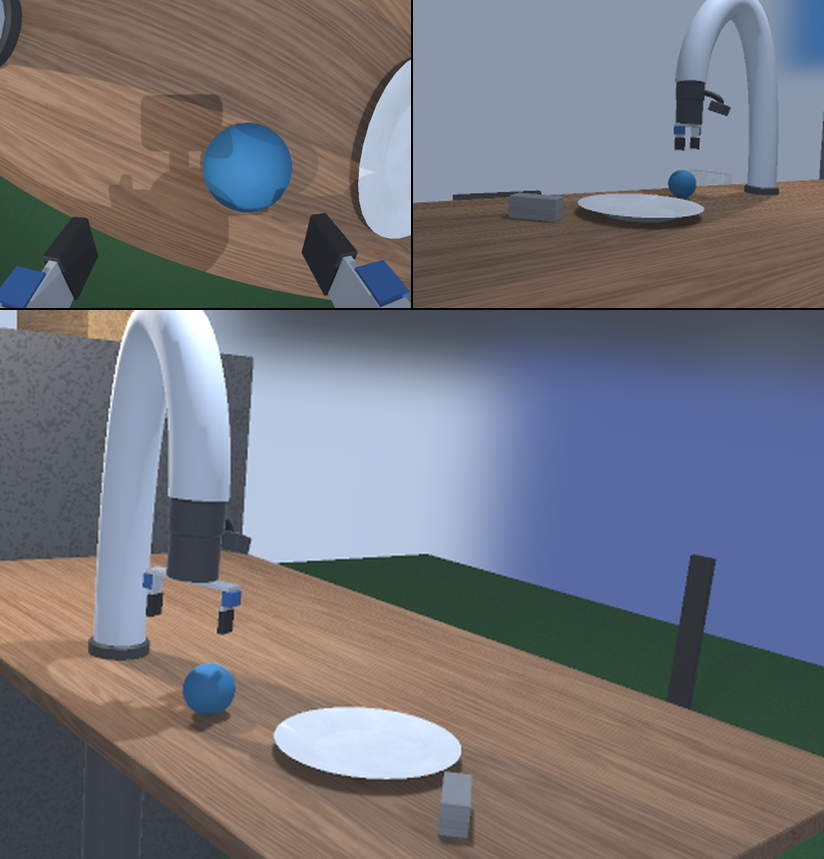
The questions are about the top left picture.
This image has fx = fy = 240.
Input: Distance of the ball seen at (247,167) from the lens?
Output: ~14.7 cm.
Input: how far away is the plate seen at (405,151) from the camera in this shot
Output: ~20.8 cm.
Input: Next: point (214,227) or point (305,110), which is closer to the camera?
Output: Point (305,110).
